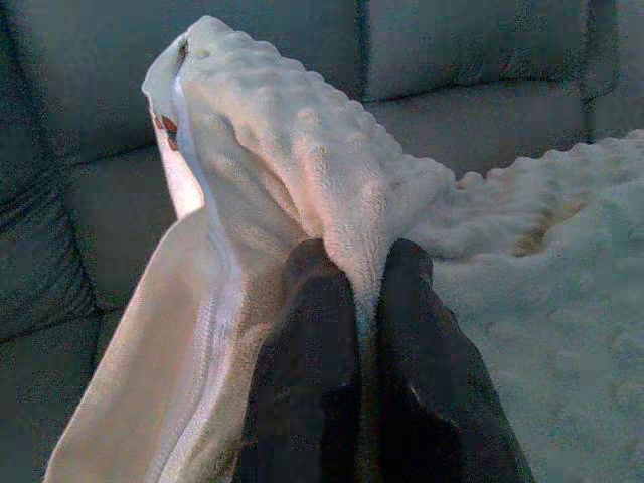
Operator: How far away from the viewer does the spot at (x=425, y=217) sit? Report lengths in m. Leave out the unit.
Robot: 0.121
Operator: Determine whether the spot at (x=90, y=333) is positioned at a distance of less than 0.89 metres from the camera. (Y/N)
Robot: Y.
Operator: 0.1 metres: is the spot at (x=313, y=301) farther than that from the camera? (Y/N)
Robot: N.
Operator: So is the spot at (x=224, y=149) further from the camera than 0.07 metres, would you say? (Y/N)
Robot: Y.
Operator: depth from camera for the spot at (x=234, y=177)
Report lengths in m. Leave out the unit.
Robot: 0.125
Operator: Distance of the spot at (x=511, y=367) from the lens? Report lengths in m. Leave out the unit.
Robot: 0.094
